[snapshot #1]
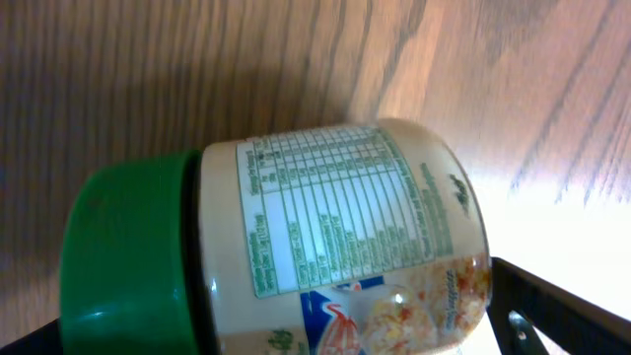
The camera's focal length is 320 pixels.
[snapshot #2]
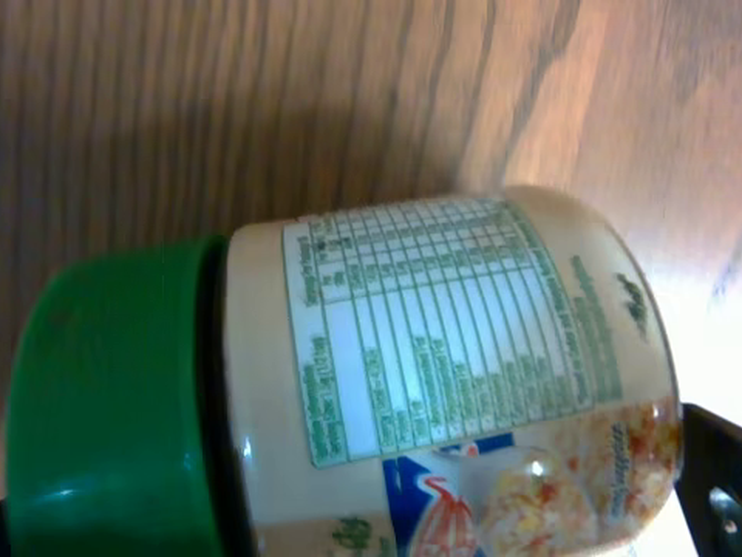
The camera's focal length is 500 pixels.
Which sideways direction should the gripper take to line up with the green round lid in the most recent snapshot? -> Left
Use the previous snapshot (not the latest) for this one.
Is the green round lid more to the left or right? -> Left
